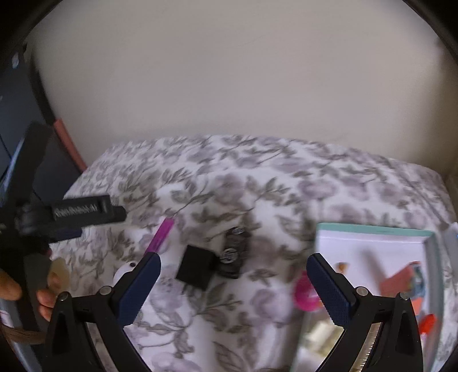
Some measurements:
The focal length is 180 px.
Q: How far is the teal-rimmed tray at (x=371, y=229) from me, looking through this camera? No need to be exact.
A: about 177 mm
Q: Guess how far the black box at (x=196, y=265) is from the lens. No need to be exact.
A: about 200 mm
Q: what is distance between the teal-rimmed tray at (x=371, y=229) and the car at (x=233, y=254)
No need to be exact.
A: about 187 mm
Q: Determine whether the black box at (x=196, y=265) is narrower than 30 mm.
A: no
